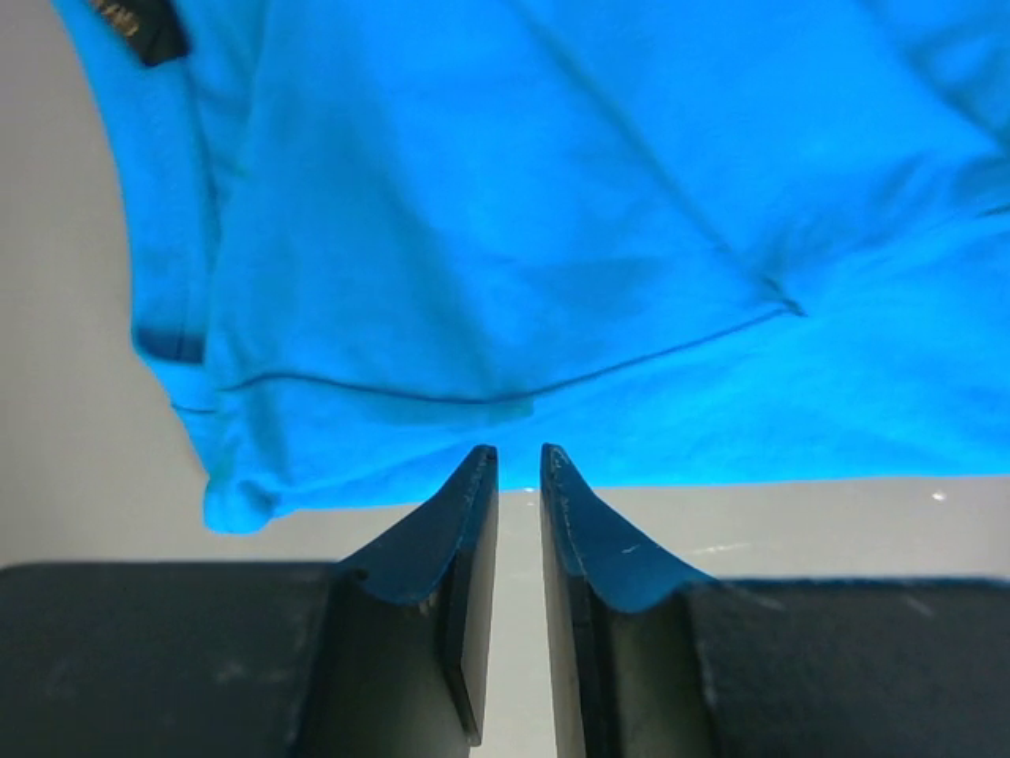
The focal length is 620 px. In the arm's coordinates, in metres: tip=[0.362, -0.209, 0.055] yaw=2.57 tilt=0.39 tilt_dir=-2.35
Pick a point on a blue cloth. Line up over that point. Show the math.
Blue cloth: pixel (685, 243)
Where the gripper would land: (512, 423)
Gap right in the picture ≈ 0.045 m
Gap up in the picture ≈ 0.044 m
Picture right, in the arm's axes = (cos(yaw), sin(yaw)) = (cos(2.57), sin(2.57)) = (-0.841, 0.541)
Picture up, in the arm's axes = (-sin(yaw), cos(yaw)) = (-0.541, -0.841)
Move = gap right * picture right + gap up * picture up = 0.045 * (-0.841, 0.541) + 0.044 * (-0.541, -0.841) = (-0.062, -0.013) m
New position = tip + move = (0.362, -0.209) + (-0.062, -0.013) = (0.300, -0.222) m
Distance to move = sqrt((-0.062)^2 + (-0.013)^2) = 0.063 m
Lined up to begin with (within 0.02 m)? 0.063 >= 0.02, so no
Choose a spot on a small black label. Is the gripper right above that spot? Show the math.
Small black label: pixel (149, 24)
Where the gripper would land: (512, 423)
Gap right in the picture ≈ -0.073 m
Gap up in the picture ≈ 0.093 m
Picture right, in the arm's axes = (cos(yaw), sin(yaw)) = (cos(2.57), sin(2.57)) = (-0.841, 0.541)
Picture up, in the arm's axes = (-sin(yaw), cos(yaw)) = (-0.541, -0.841)
Move = gap right * picture right + gap up * picture up = -0.073 * (-0.841, 0.541) + 0.093 * (-0.541, -0.841) = (0.011, -0.118) m
New position = tip + move = (0.362, -0.209) + (0.011, -0.118) = (0.373, -0.327) m
Distance to move = sqrt(0.011^2 + (-0.118)^2) = 0.119 m
Lined up (within 0.02 m)? 0.119 >= 0.02, so no
